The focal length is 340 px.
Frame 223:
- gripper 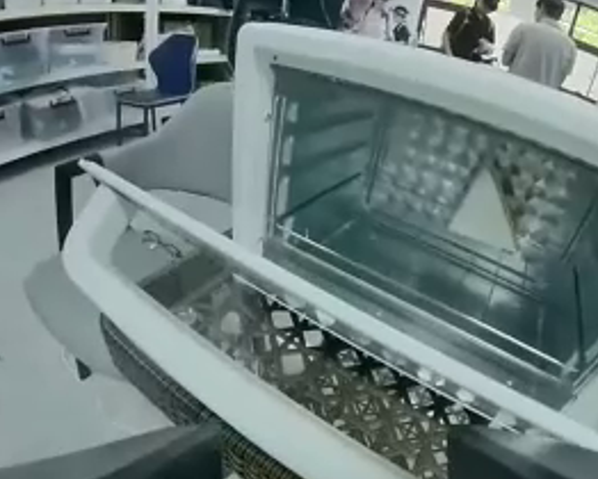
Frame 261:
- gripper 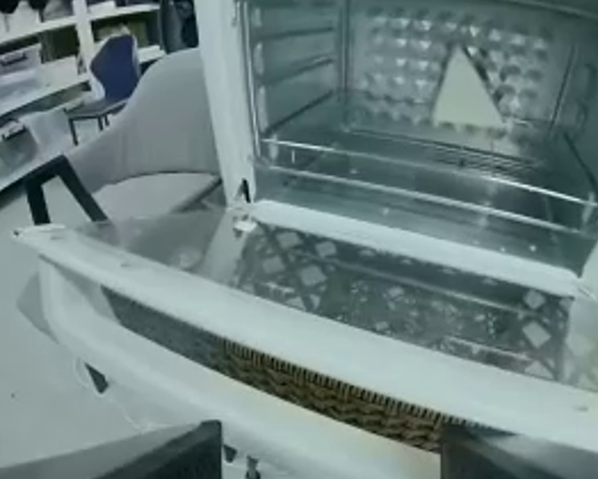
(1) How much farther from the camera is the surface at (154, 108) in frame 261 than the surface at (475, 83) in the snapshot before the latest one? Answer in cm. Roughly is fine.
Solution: 60cm
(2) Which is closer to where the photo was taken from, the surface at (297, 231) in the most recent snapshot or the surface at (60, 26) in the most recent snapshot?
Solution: The surface at (297, 231) in the most recent snapshot
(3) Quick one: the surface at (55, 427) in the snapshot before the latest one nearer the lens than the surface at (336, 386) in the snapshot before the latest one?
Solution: Nope
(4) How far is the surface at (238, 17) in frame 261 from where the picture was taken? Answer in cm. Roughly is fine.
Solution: ~26cm
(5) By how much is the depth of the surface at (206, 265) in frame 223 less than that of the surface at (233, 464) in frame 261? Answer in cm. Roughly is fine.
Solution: 31cm
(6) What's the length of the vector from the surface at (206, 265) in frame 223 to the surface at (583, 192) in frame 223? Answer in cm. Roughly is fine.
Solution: ~48cm
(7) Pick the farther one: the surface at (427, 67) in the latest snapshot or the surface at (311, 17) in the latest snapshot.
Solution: The surface at (427, 67) in the latest snapshot
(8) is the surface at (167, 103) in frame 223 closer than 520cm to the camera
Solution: Yep
